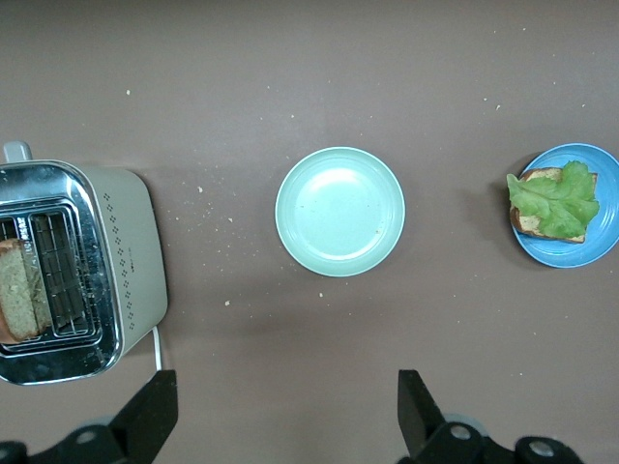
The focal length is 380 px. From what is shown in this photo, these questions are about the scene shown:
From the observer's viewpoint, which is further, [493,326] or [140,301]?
[493,326]

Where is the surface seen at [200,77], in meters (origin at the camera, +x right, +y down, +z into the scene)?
(-0.168, -0.238, 0.559)

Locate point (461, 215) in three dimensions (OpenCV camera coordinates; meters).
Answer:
(0.242, -0.035, 0.607)

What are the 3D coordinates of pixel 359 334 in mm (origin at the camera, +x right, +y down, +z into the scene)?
(78, 164, 623)

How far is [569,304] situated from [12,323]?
0.786 meters

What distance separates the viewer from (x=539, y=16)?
57.2cm

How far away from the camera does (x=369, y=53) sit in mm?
567

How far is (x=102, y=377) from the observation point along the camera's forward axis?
24.02 inches

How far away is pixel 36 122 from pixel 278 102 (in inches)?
14.27

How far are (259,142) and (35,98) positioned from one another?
337 millimetres

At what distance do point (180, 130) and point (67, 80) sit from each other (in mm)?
178

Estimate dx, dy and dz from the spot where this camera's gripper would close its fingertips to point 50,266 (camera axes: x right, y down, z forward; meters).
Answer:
(-0.284, -0.029, 0.253)

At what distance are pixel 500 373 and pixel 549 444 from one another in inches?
25.11

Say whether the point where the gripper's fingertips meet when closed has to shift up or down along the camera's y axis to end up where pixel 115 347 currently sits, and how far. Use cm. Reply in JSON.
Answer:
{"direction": "down", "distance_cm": 6.4}

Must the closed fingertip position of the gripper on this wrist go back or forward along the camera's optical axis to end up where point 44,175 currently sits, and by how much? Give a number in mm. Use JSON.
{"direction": "forward", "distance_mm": 225}

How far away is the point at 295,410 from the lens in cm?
63.4

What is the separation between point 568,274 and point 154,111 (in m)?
0.720

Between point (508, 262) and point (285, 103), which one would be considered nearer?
point (285, 103)

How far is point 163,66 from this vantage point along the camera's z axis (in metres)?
0.555

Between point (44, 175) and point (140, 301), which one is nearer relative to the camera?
point (44, 175)

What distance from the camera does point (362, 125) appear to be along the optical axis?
0.580m

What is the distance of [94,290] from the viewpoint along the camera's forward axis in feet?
1.337

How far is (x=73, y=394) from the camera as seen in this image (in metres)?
0.611

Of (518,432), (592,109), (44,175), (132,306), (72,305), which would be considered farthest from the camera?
(518,432)

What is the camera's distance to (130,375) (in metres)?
0.612

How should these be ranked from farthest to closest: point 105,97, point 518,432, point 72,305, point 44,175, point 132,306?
point 518,432 → point 105,97 → point 132,306 → point 72,305 → point 44,175

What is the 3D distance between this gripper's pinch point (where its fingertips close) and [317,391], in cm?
50.9
